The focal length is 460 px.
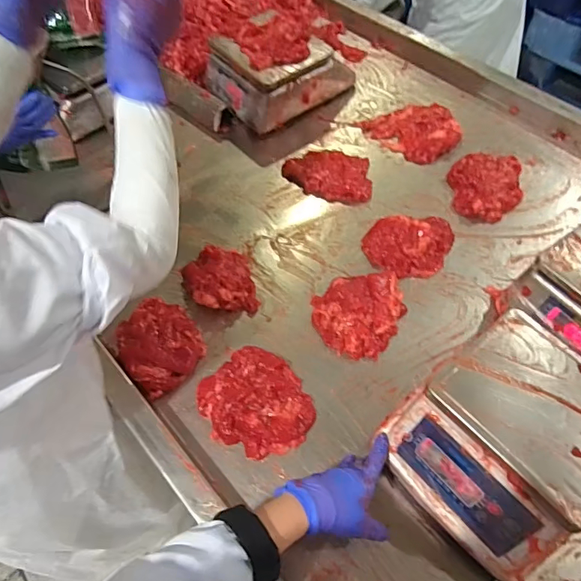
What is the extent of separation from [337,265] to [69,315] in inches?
19.36

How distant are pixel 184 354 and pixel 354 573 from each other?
0.381m

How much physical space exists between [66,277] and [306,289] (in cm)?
43.5

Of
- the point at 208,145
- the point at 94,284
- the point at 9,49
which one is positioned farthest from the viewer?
the point at 208,145

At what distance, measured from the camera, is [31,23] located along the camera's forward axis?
1.880ft

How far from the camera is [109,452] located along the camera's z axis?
650 mm

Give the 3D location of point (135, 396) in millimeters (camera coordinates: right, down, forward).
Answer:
(-217, 150, 641)

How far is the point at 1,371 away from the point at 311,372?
411 mm

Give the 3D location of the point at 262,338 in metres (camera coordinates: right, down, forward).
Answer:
(-0.045, 0.078, 0.735)

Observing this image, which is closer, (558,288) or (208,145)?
(558,288)

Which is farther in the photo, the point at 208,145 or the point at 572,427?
the point at 208,145

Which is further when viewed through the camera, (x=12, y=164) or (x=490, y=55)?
(x=490, y=55)

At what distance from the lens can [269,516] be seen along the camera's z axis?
44.1cm

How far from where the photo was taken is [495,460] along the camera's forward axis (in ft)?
1.633

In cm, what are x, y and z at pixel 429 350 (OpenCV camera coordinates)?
(21.8, 9.5, 72.1)

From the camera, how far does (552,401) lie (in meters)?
0.514

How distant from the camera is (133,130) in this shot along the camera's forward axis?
0.517 metres

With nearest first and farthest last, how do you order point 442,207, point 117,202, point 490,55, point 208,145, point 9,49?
point 117,202 → point 9,49 → point 442,207 → point 208,145 → point 490,55

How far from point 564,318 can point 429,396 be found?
0.954 ft

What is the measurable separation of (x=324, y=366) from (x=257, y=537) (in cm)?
32.0

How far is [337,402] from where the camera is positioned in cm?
67.5

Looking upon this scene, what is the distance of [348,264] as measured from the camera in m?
0.832

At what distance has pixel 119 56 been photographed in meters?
0.507
